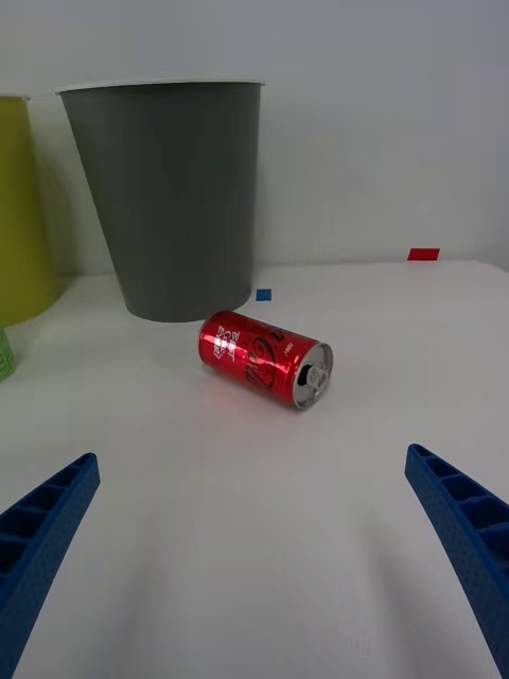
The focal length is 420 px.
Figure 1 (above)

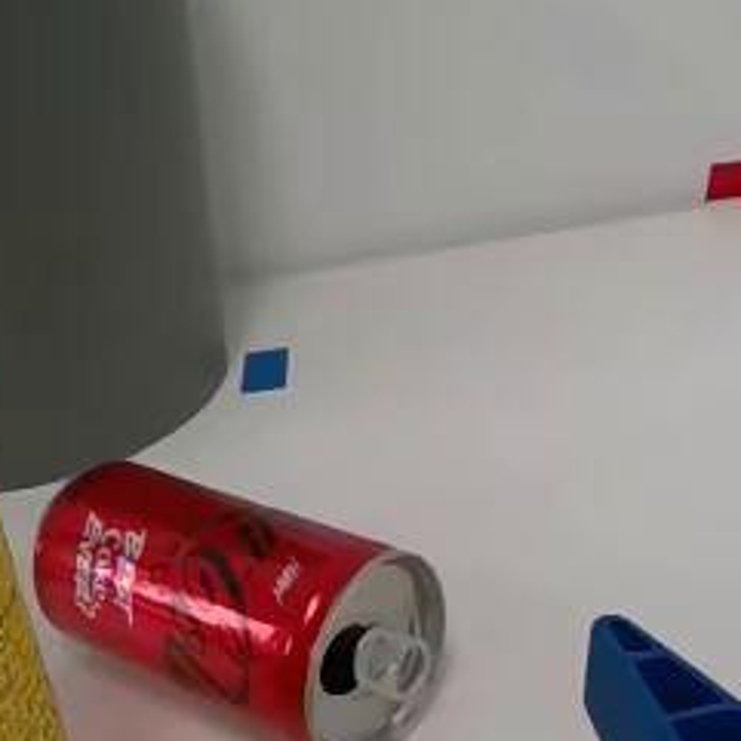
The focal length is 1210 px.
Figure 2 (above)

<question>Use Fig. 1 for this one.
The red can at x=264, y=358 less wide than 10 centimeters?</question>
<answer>yes</answer>
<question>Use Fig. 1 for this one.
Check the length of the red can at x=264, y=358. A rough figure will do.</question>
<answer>roughly 12 centimeters</answer>
